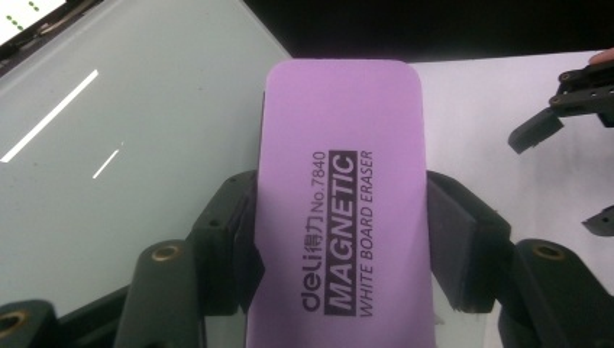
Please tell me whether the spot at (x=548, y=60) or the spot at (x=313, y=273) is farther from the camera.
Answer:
The spot at (x=548, y=60).
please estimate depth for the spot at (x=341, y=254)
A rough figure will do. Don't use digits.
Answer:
Eighty-one millimetres.
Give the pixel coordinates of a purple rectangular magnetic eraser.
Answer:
(x=341, y=210)
